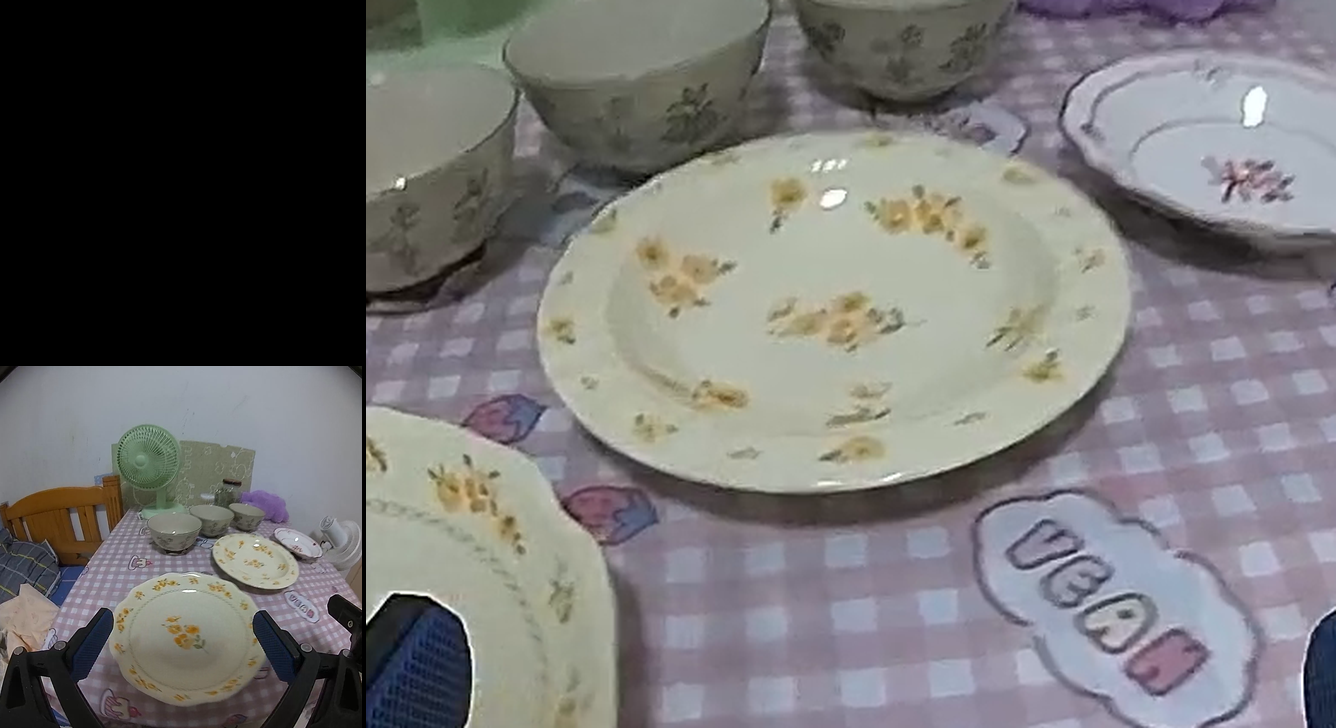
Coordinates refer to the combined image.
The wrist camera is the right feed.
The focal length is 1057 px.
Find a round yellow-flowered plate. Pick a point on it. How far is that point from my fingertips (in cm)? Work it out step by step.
Where the fingertips would meet: at (893, 604), depth ~ 12.9 cm
Round yellow-flowered plate: at (831, 313), depth ~ 39.3 cm
Ahead = object depth - fingertip depth = 39.3 - 12.9 = 26.4 cm
Right of the fingertips ~ -2.0 cm
Down from the fingertips ~ -3.6 cm
Straight-line distance = sqrt(ahead**2 + right**2 + down**2) = sqrt(26.4**2 + (-2.0)**2 + (-3.6)**2) = 26.7 cm
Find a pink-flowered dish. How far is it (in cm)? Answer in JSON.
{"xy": [1254, 164], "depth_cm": 47.3}
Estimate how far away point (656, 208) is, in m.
0.410
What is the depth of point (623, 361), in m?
0.337
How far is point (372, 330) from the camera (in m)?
0.407
